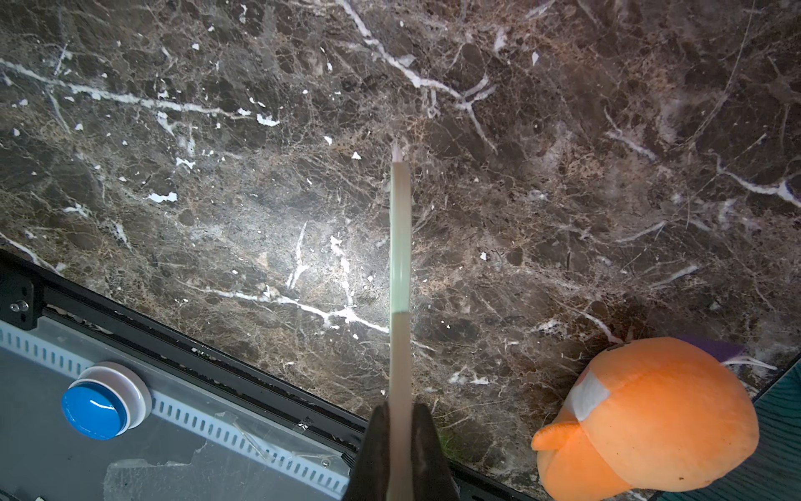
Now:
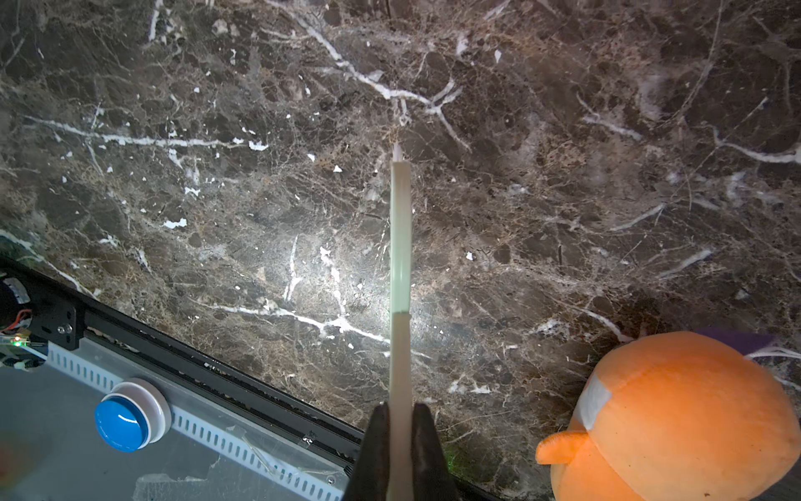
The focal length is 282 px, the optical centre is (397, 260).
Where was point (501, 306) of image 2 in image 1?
[508, 305]
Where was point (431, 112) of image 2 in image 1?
[461, 107]
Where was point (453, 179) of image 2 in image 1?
[476, 179]
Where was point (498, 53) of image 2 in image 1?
[536, 55]
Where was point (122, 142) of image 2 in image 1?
[96, 96]
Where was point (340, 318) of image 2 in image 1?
[346, 309]
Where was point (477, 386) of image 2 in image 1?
[477, 377]
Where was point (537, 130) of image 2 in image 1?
[563, 140]
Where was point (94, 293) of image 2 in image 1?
[57, 268]
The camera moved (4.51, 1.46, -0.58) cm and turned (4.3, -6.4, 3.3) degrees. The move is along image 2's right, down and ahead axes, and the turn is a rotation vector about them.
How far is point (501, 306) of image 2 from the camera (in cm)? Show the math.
Match in image 1: (508, 305)
Lens distortion: small
Corrected for the turn = (508, 305) rotated by (-4.3, 6.4, -3.3) degrees = (551, 322)
Disparity in x = 551 - 501 = 50 px
Pixels from centre = 551 - 397 = 154 px
Depth = (focal length * move right - pixels from centre * move ahead) / disparity = (282 * 4.51 - 154 * (-0.58)) / 50 = (1271.82 - (-89.32)) / 50 = 1361.14 / 50 = 27.2 cm
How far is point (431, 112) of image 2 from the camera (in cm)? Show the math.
Match in image 1: (461, 107)
Lens distortion: small, but non-square pixels can throw off triangulation
Depth by eye ~ 24.7 cm
